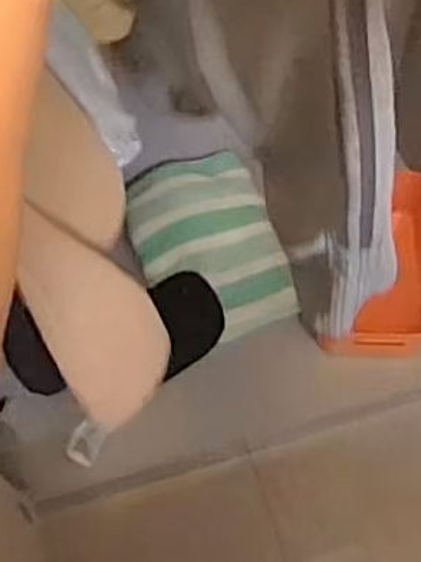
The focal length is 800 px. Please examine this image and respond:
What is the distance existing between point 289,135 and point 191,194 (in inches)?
30.70

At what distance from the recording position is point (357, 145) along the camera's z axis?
1.790ft

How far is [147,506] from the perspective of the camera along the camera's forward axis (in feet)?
5.070

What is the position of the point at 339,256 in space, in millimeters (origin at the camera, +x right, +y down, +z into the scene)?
(118, -23, 729)

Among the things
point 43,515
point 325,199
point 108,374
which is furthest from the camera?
point 43,515

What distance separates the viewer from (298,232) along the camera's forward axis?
0.784 metres

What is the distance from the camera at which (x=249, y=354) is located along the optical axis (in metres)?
1.427

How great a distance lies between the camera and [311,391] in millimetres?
1440

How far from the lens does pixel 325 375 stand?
4.684 feet

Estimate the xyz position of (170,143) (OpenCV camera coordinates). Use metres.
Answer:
(-0.071, -0.245, 1.414)

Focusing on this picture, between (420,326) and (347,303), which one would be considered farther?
(420,326)

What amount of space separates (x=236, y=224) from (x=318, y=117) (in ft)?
2.602

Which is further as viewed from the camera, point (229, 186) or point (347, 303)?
point (229, 186)

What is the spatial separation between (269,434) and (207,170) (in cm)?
49.1

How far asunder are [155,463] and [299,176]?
0.916 metres

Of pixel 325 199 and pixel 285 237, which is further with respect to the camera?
pixel 285 237

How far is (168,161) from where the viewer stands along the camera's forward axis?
1.437 meters

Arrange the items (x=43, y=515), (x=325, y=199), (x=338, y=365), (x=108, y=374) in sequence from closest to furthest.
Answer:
(x=325, y=199) < (x=108, y=374) < (x=43, y=515) < (x=338, y=365)

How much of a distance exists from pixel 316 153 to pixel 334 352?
2.767ft

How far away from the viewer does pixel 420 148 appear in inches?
57.44

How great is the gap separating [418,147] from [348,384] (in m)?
0.451

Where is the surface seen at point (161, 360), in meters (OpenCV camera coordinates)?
(-0.051, 0.083, 0.844)

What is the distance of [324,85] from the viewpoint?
533mm
